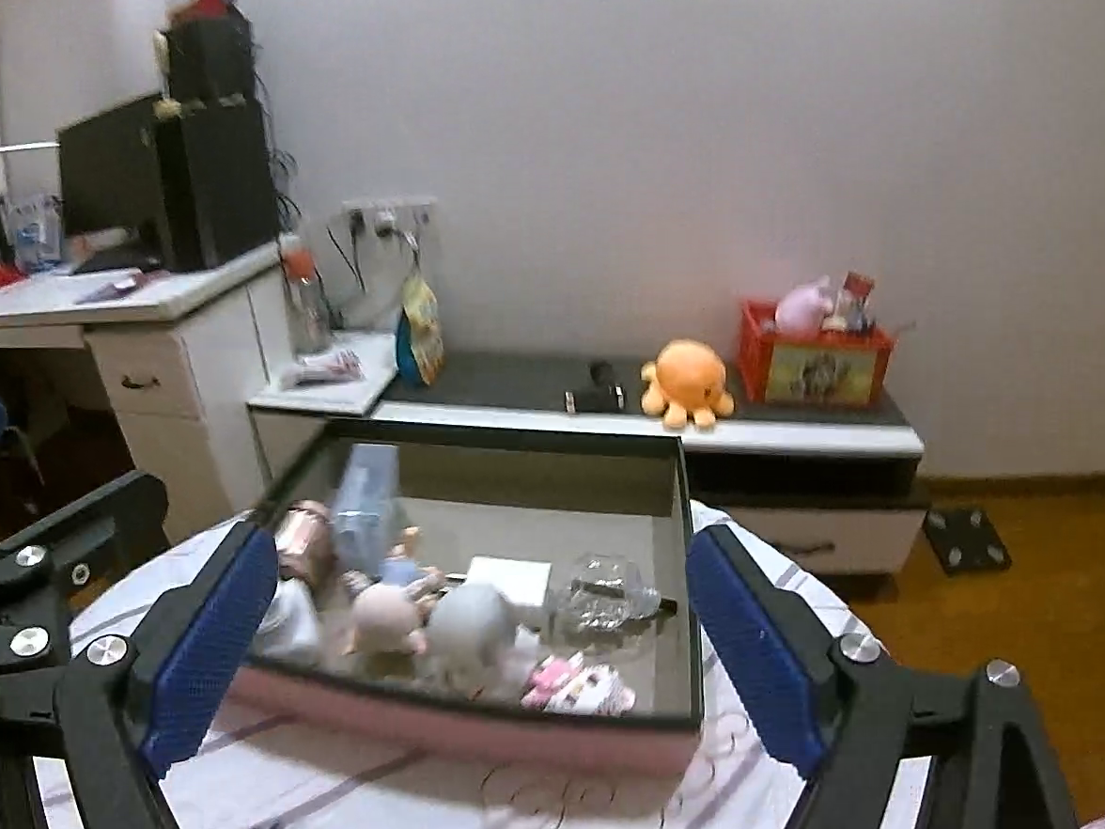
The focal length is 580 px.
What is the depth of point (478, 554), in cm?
38.7
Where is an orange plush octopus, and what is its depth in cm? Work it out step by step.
Location: (685, 375)
Endpoints: (687, 339), (687, 422)
Size in the image = 422 - 339 = 83 px
Actual size: about 16.3 cm
Depth = focal length * actual size / size in the image = 580 * 16.3 / 83 = 113.9 cm
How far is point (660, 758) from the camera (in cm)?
21.7
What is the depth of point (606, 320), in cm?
136.7
